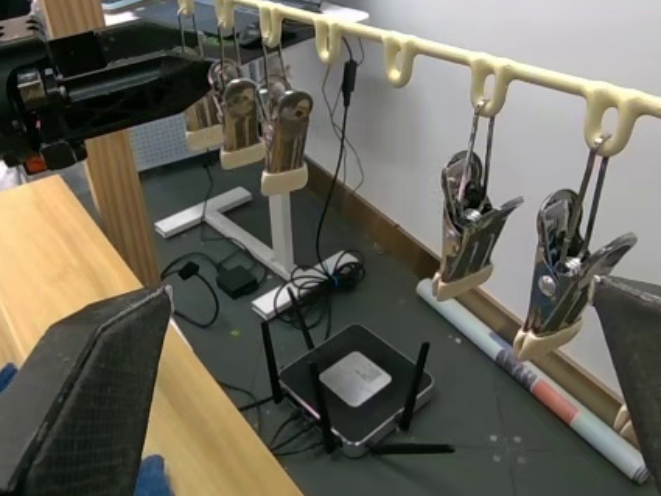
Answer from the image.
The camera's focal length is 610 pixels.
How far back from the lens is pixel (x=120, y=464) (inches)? 3.2
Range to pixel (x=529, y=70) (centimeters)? 20.9
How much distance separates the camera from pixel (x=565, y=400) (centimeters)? 110.6
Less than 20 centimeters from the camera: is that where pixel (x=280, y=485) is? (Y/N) N
